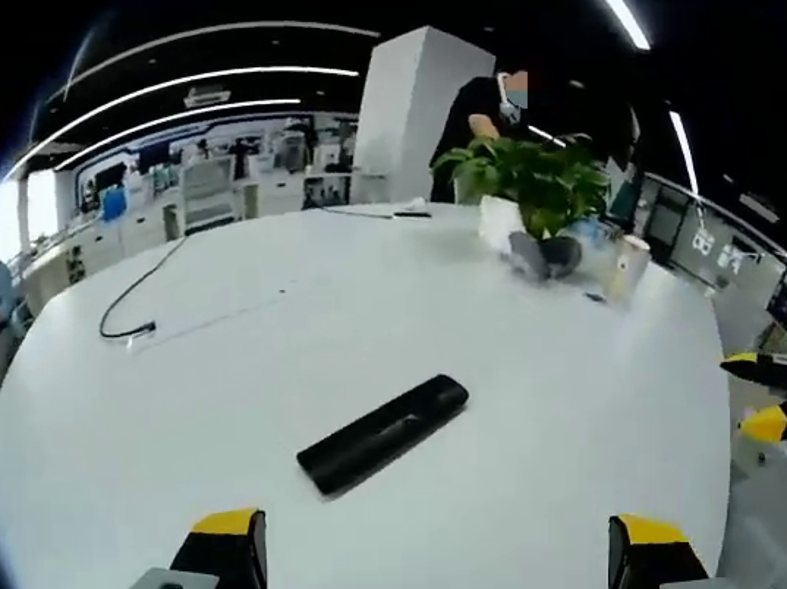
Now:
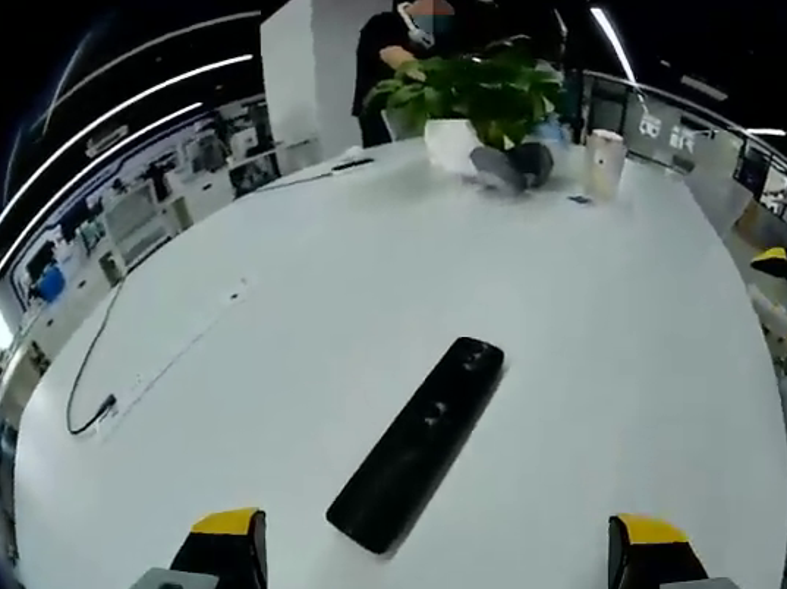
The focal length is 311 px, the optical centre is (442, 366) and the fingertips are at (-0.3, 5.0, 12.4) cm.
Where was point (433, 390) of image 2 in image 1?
[406, 402]
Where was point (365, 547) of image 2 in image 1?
[317, 486]
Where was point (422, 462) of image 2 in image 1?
[380, 446]
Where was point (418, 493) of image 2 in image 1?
[369, 465]
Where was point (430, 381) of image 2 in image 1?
[406, 396]
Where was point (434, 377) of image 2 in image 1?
[411, 394]
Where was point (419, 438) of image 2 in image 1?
[384, 430]
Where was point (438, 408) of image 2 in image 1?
[409, 417]
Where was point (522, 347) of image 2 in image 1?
[490, 397]
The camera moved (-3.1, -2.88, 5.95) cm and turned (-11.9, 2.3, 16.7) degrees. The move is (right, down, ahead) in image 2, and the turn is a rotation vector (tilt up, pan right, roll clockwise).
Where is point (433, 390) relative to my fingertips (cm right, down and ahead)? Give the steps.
Same point in image 1: (406, 402)
Lens distortion: small
Corrected for the turn = (406, 402) rotated by (11.9, -2.3, -16.7) degrees = (396, 349)
Shift in y = 349 - 390 = -41 px
Pixels from centre = 349 - 366 = -17 px
Depth = (focal length × move down - pixels from centre × move ahead) / shift = (311 × (-2.88) - (-17) × 5.95) / (-41) = (-895.68 - (-101.15)) / (-41) = -794.53 / (-41) = 19.4 cm
Right of the camera = (x - centre x) × depth / focal length = (433 - 442) × 19.4 / 311 = -0.6 cm
Down from the camera = (y - centre y) × depth / focal length = (390 - 366) × 19.4 / 311 = 1.5 cm
Offset = (right, down, depth) - fingertips = (-0.6, 1.5, 19.4) - (-0.3, 5.0, 12.4) = (-0.3, -3.5, 7.0) cm
Is that point where the fingertips would close? no
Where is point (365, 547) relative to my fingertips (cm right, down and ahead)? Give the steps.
Same point in image 1: (317, 486)
Lens distortion: large, but it mostly cancels out here
Corrected for the turn = (317, 486) rotated by (11.9, -2.3, -16.7) degrees = (340, 449)
Shift in y = 449 - 547 = -98 px
Pixels from centre = 449 - 366 = 83 px
Depth = (focal length × move down - pixels from centre × move ahead) / shift = (311 × (-2.88) - 83 × 5.95) / (-98) = (-895.68 - 493.85) / (-98) = -1389.53 / (-98) = 14.2 cm
Right of the camera ≈ -4.1 cm
Down from the camera ≈ 9.7 cm
Offset = (right, down, depth) - fingertips = (-4.1, 9.7, 14.2) - (-0.3, 5.0, 12.4) = (-3.8, 4.7, 1.8) cm
Is that point where the fingertips would close? no
